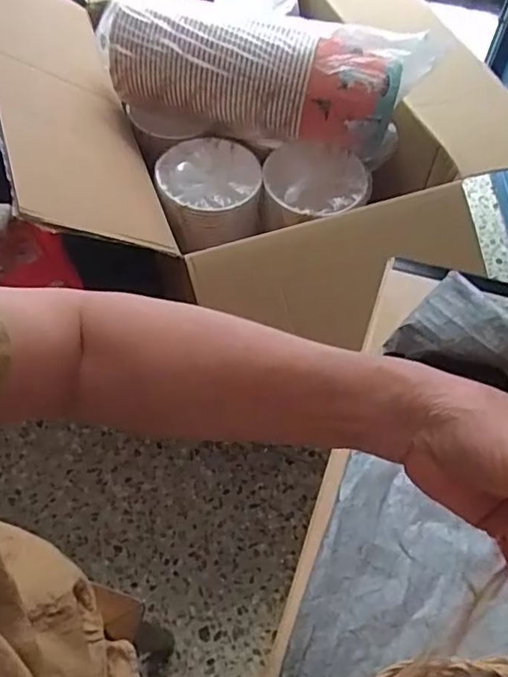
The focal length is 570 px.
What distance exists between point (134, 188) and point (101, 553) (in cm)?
64.7

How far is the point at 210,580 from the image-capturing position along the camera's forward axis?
39.83 inches

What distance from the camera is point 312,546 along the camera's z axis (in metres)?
0.438

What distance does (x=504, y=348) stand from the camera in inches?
17.59

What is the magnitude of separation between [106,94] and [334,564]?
0.815 meters

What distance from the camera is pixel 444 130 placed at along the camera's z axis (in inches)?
40.02

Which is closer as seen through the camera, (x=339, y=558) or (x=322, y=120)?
(x=339, y=558)

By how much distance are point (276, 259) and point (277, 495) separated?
0.483 meters

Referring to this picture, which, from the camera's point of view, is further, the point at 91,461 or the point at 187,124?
the point at 91,461

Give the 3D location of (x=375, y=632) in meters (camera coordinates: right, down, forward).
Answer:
(0.087, 0.210, 0.409)

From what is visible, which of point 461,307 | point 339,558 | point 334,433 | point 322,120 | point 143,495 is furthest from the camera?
point 143,495

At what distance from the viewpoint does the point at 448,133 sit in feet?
3.361

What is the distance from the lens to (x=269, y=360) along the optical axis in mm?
318

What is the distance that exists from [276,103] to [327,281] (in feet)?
0.940

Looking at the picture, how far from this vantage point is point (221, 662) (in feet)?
3.099

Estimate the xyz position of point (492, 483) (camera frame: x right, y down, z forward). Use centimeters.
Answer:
(10.9, 6.6, 26.0)

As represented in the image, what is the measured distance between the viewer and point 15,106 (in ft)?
2.672

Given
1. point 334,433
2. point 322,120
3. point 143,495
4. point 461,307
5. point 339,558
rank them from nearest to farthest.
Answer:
point 334,433 → point 339,558 → point 461,307 → point 322,120 → point 143,495

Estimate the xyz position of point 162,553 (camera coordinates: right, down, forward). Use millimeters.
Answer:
(-166, 389, 1029)

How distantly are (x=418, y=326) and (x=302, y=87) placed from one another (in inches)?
20.61

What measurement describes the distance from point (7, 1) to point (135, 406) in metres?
1.009

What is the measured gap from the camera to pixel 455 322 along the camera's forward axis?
0.476 meters
